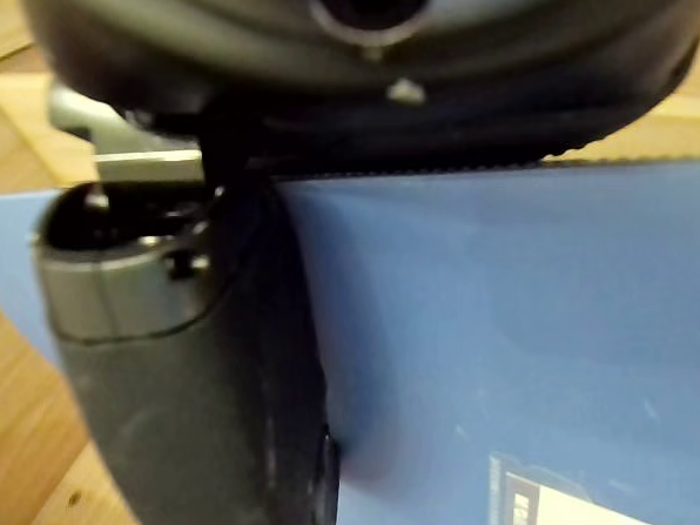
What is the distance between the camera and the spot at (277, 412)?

6.7 centimetres.

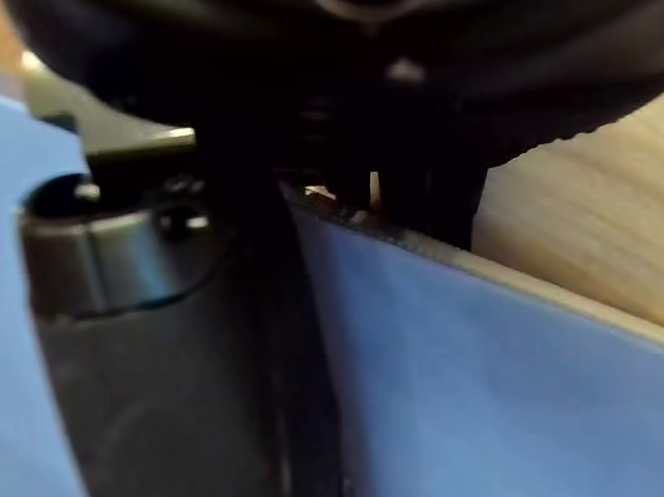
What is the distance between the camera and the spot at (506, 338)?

11.9 centimetres.

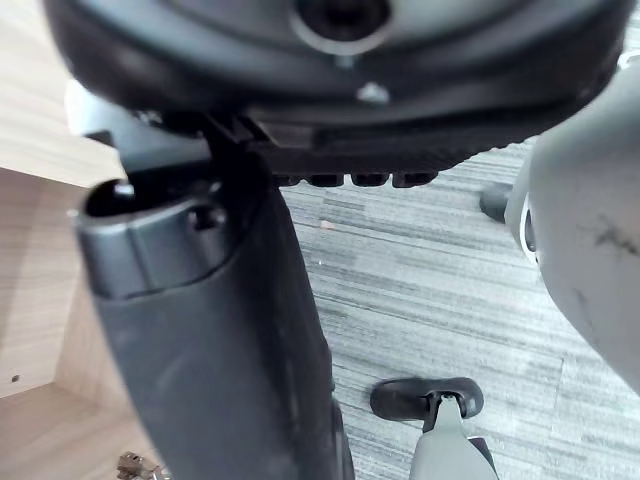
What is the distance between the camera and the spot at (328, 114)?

5.7 centimetres.

